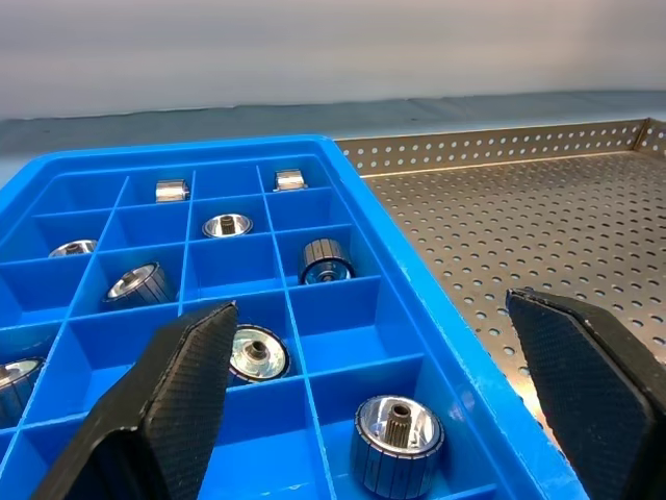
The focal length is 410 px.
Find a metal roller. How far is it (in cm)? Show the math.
Location: (399, 434)
Edges: (352, 441), (440, 453)
Size in pixels = sqrt((440 - 352)^2 + (453 - 441)^2) = 89 px
True size: about 3.5 cm
Distance = focal length * true size / size in pixels = 410 * 3.5 / 89 = 16.1 cm
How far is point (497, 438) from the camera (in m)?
0.136
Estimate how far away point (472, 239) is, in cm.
34.0
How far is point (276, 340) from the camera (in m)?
0.209
